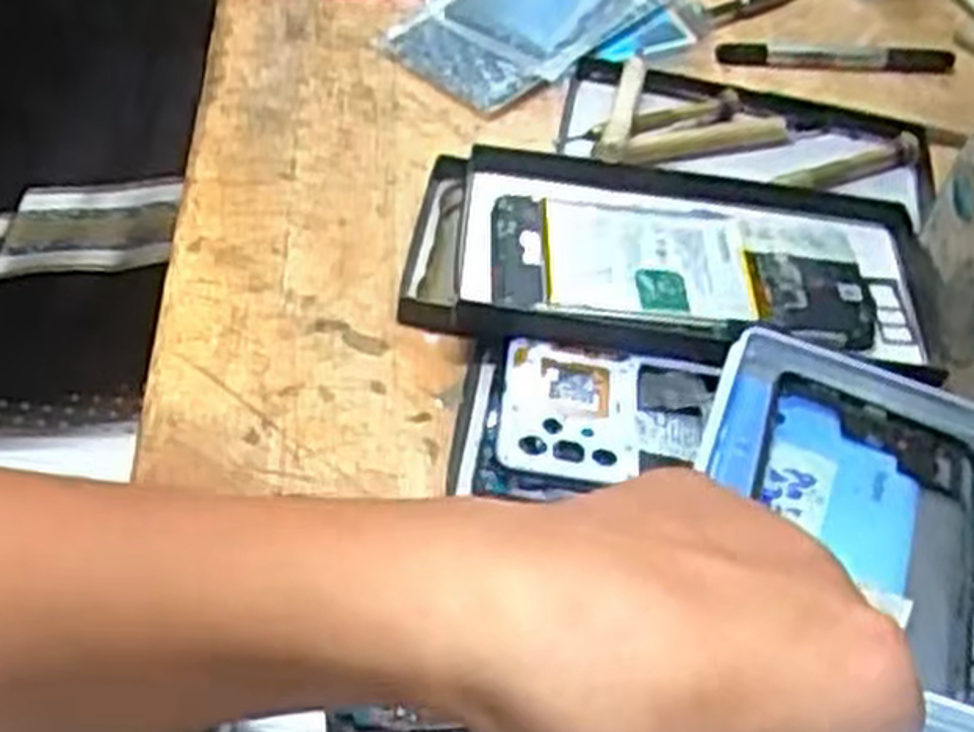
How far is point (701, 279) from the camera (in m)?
0.49
